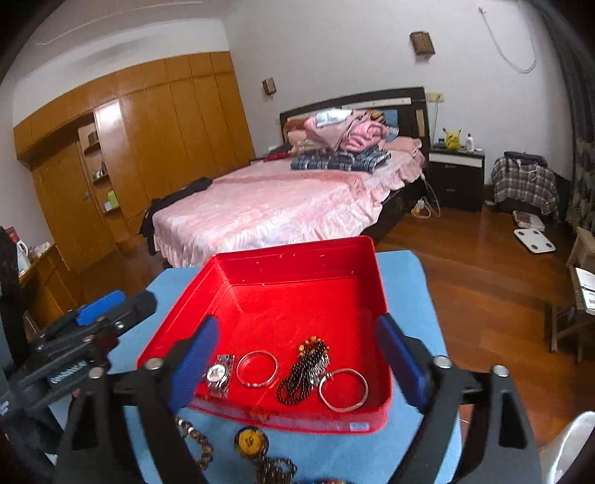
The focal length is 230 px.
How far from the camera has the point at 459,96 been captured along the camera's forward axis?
48.45 inches

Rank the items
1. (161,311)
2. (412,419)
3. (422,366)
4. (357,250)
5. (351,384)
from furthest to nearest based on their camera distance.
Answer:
(161,311) > (357,250) > (351,384) > (412,419) > (422,366)

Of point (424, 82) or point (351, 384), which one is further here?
point (424, 82)

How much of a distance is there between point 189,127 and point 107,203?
1.55 metres

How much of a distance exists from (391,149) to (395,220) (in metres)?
0.62

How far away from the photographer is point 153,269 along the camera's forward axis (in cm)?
184.9

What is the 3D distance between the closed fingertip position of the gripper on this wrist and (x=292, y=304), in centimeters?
19.0

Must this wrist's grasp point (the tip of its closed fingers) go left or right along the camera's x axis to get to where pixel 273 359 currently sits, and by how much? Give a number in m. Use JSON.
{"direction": "left", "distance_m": 0.028}

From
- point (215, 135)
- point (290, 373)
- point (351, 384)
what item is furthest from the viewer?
point (215, 135)

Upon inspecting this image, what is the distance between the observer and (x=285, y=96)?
2.52 m

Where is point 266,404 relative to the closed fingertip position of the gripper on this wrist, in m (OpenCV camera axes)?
(-0.032, 0.114, 0.062)

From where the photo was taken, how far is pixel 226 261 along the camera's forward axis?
0.35 metres

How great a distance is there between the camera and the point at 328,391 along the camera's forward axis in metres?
0.19

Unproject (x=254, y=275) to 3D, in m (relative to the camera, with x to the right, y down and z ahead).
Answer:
(-0.068, 0.034, 0.362)

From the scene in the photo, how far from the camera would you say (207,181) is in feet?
5.88

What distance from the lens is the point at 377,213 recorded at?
1.12 meters

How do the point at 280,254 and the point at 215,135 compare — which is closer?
the point at 280,254

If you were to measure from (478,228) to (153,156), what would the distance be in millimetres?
3569

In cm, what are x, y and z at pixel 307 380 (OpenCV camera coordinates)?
(1.0, 12.4, 20.1)

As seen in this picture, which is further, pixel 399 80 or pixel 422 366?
pixel 399 80

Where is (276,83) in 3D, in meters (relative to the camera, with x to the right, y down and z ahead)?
(-0.279, -2.308, 2.471)

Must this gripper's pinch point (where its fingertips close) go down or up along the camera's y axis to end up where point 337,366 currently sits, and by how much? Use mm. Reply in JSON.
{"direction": "down", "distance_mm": 81}

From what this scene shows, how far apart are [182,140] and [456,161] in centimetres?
323.6

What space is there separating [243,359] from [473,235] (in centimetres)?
154.4

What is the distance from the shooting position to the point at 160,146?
2.44 meters

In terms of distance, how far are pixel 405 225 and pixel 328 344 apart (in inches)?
56.85

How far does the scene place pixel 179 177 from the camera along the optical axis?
2775 millimetres
